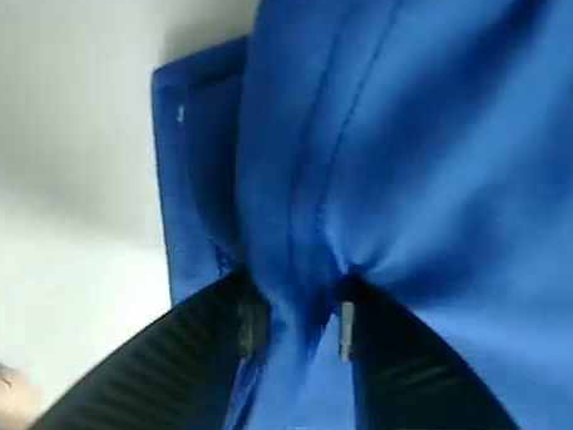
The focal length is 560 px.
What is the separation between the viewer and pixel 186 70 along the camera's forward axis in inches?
3.78

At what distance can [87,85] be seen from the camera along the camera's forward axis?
98 millimetres

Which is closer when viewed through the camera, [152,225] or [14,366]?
[152,225]

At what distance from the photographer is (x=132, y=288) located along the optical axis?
4.74 inches

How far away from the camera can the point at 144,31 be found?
91mm

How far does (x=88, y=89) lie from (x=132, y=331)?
0.189ft

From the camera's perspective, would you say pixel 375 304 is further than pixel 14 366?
No

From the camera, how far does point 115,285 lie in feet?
0.403

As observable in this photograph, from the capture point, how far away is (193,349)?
3.94 inches

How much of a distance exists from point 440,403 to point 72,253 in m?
0.079

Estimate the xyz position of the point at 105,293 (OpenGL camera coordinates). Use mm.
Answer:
(-39, -17, -125)

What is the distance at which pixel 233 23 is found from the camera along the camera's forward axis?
8.8 cm

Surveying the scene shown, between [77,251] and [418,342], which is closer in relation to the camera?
[418,342]

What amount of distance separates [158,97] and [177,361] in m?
0.046

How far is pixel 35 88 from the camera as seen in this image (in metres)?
0.100

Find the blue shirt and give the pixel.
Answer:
[474, 154]

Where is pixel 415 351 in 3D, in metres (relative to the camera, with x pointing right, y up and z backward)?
(0.022, -0.023, -0.097)
